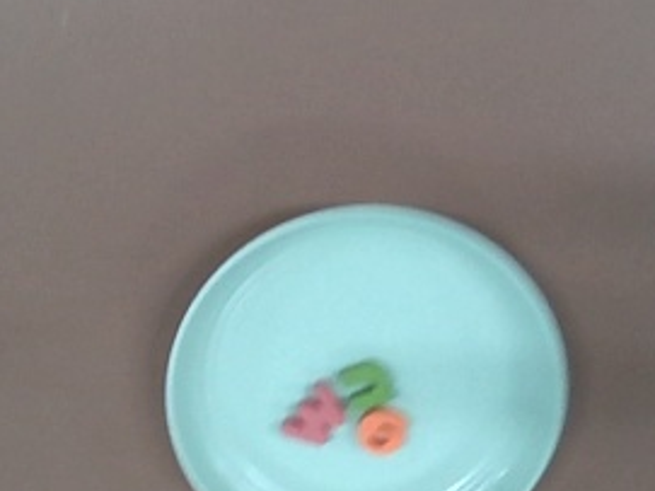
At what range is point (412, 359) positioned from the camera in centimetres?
47.8

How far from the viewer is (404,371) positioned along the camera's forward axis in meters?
0.48

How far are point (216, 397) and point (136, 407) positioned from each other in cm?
4.7

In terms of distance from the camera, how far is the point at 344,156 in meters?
0.46

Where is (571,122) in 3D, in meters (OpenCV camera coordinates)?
(0.116, -0.058, 0.450)

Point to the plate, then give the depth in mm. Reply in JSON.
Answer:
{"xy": [252, 334], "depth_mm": 473}

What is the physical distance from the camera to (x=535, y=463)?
47.1 cm

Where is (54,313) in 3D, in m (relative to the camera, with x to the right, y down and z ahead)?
(-0.140, 0.035, 0.479)

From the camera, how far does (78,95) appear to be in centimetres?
45.1

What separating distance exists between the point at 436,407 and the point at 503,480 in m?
0.05

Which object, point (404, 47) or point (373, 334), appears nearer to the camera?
point (404, 47)

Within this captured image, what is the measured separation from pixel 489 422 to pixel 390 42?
0.650 ft

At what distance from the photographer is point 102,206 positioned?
1.525 feet

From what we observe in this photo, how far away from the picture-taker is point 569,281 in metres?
0.47

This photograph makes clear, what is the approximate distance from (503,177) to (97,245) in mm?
203

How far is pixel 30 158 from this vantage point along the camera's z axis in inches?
18.07
